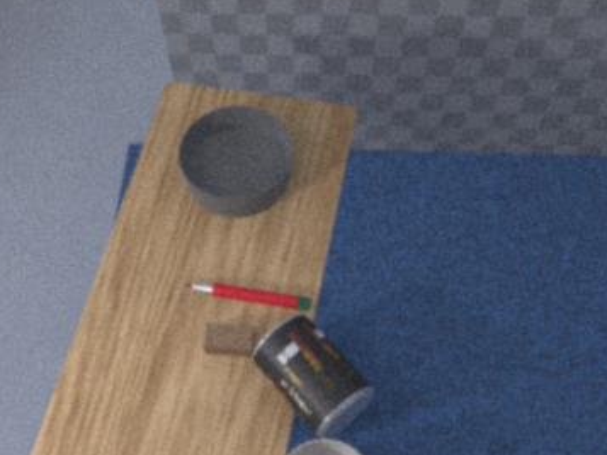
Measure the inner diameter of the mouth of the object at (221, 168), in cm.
13.6 cm
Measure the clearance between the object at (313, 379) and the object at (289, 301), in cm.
2.9 cm
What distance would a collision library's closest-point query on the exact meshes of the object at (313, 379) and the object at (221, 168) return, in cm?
15.9 cm
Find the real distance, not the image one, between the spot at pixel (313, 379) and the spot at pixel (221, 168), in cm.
32.4 cm
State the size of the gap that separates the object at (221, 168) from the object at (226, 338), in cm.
14.6 cm
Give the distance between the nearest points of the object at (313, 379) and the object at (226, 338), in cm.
1.1 cm
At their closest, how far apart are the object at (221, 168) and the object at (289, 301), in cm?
9.2 cm
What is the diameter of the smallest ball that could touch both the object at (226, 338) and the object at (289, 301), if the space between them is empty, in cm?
3.5 cm
